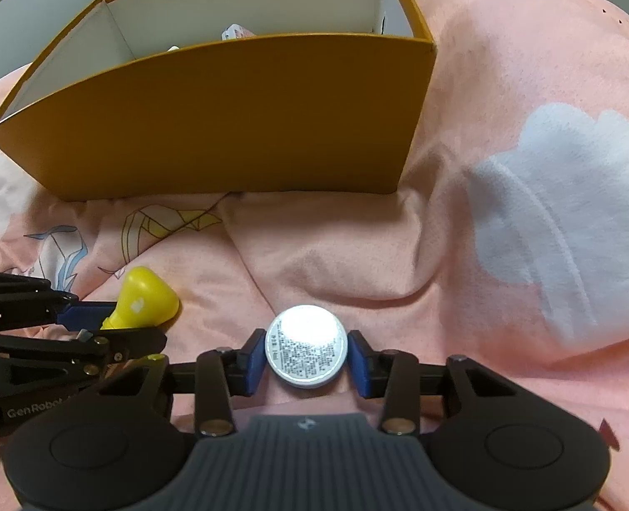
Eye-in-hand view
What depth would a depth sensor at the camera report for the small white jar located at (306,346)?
approx. 13.0cm
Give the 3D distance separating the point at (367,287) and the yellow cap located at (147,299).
approx. 11.9cm
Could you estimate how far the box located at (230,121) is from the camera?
approx. 14.3cm
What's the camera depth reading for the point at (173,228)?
approx. 20.2cm
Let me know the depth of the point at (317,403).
approx. 14.6cm
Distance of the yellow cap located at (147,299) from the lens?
approx. 15.1cm
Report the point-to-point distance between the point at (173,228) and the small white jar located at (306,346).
approx. 13.3cm
